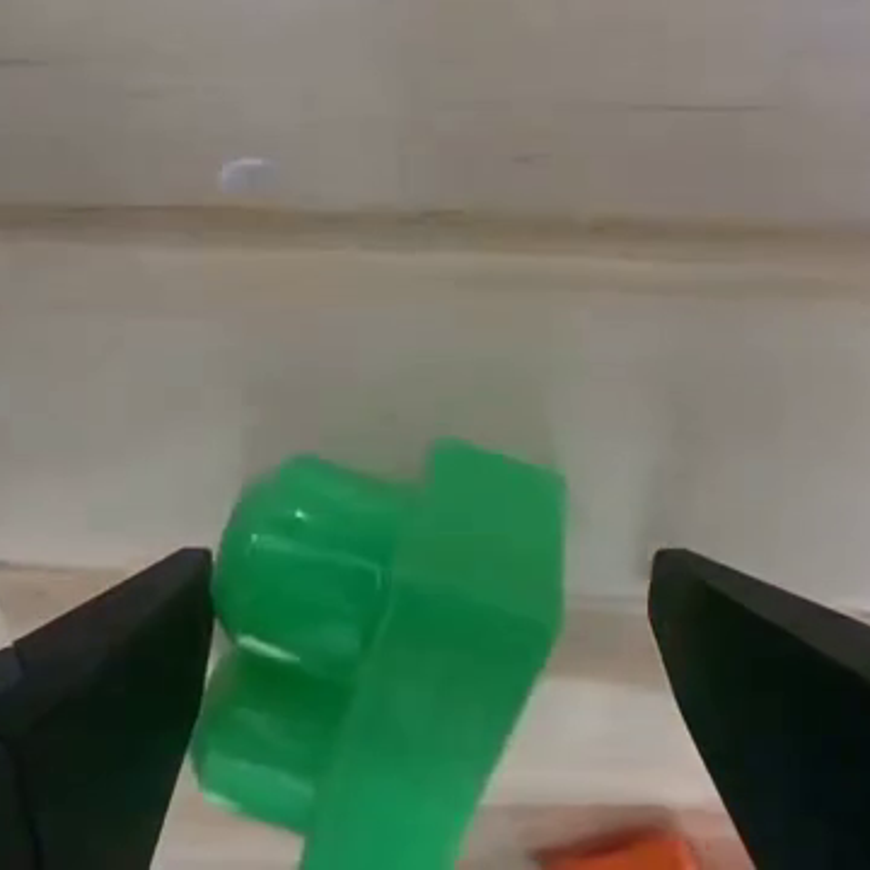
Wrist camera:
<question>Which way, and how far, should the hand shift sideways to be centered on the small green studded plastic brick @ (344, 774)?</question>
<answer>left: 0.5 in</answer>
